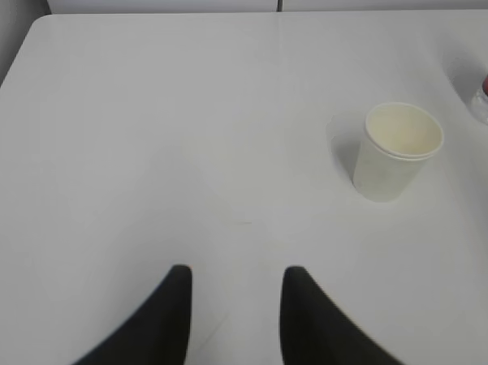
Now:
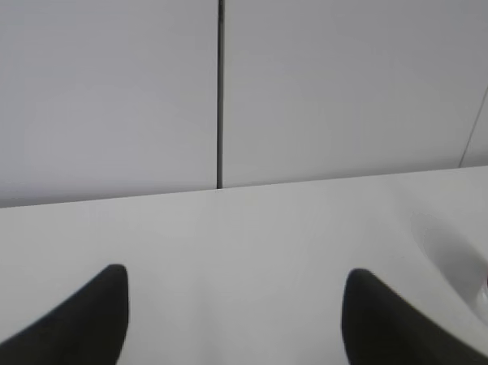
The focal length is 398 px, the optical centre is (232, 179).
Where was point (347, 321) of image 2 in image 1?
on the gripper
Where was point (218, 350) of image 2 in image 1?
[272, 116]
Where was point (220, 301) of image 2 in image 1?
[275, 89]
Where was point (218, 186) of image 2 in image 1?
[278, 9]
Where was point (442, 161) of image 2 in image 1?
out of view
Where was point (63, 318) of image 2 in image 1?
on the gripper
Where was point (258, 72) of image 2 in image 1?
out of view
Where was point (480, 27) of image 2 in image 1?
out of view
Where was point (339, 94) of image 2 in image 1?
out of view
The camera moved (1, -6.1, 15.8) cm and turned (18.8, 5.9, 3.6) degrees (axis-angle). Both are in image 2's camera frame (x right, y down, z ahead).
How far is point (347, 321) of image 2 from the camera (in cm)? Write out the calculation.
In image 1: it moves with the camera, so can't triangulate
Depth by eye ≈ 11.6 cm
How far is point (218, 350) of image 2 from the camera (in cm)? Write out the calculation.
In image 1: (272, 116)
Lens distortion: small
With the camera's turn undone = (272, 116) rotated by (-18.8, -5.9, -3.6) degrees = (231, 247)
Parallax in y = 247 - 350 = -103 px
Pixels from centre = 247 - 179 = 68 px
Depth = (focal length × move down - pixels from centre × move ahead) / parallax = (398 × (-6.1) - 68 × 15.8) / (-103) = (-2427.8 - 1074.4) / (-103) = -3502.2 / (-103) = 34.0 cm
